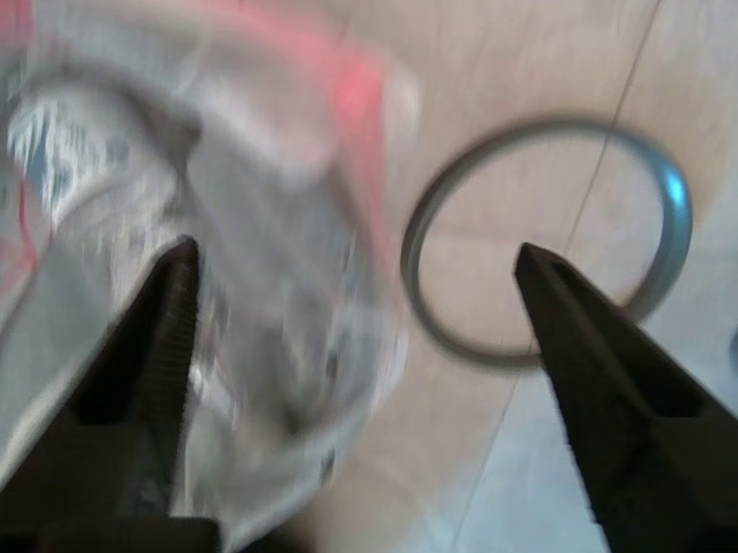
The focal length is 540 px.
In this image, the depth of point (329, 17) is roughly 0.391 m.
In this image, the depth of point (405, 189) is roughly 0.472 m.
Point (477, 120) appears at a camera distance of 0.444 m.
